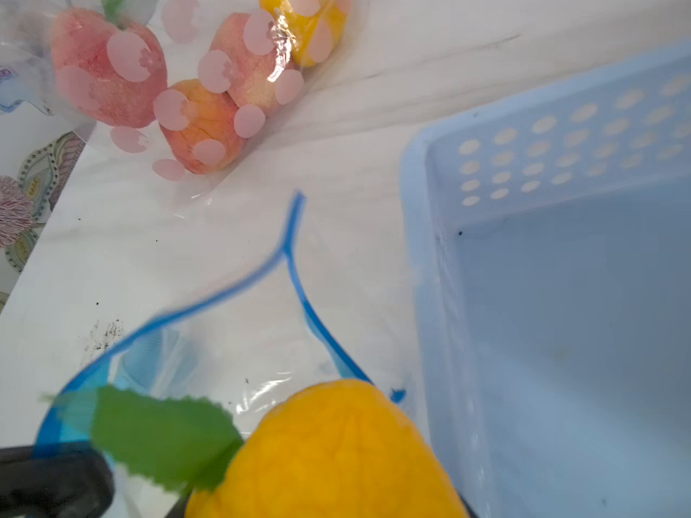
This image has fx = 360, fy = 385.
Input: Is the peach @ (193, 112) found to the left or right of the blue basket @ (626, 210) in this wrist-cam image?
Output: Left
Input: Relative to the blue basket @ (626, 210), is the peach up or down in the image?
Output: Up
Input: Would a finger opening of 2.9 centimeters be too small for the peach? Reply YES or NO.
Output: YES
